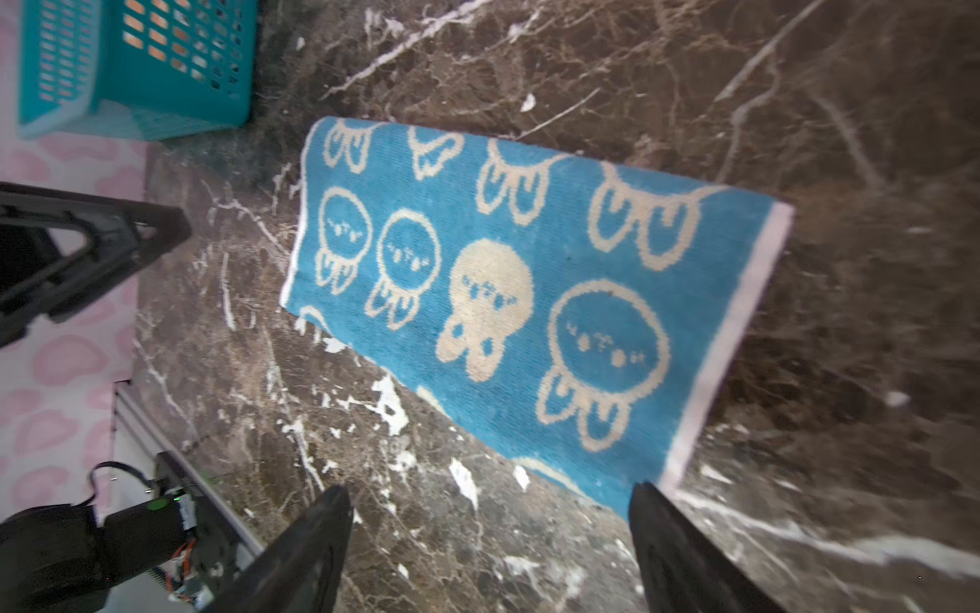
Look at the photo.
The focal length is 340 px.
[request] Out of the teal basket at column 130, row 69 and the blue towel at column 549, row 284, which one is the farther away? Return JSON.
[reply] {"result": "teal basket"}
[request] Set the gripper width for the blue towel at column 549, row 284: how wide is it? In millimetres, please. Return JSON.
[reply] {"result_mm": 137}
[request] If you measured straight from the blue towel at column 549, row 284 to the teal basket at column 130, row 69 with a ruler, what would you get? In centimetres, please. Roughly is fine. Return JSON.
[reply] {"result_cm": 32}
